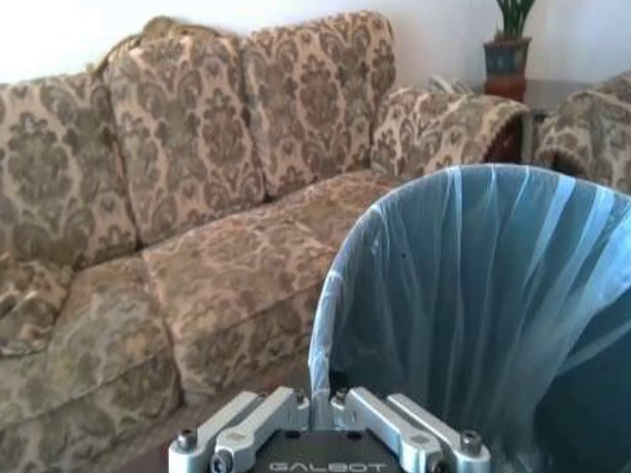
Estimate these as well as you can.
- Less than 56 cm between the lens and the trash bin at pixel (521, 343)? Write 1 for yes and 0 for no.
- 1
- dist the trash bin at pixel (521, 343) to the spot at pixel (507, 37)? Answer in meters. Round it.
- 2.62 m
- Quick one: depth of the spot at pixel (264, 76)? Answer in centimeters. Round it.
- 176 cm
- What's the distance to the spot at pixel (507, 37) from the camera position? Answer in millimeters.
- 2533 mm
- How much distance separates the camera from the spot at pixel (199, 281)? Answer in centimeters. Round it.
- 130 cm
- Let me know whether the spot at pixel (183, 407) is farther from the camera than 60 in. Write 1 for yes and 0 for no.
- 0
